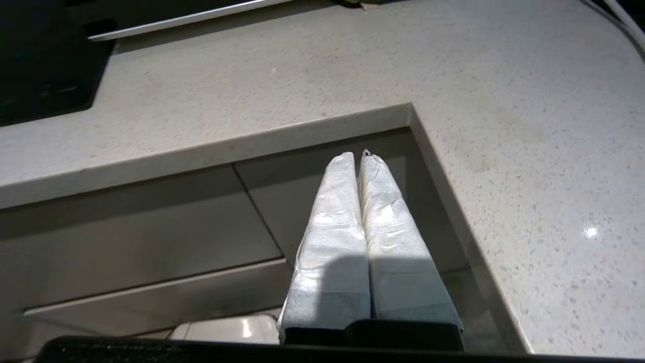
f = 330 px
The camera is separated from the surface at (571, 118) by 32.4 cm.
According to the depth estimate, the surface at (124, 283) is 63.6 cm from the camera.
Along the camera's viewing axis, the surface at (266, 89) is 40.1 cm out.
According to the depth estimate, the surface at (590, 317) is 22.2 cm from the camera.
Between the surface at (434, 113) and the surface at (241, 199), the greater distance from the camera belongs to the surface at (241, 199).
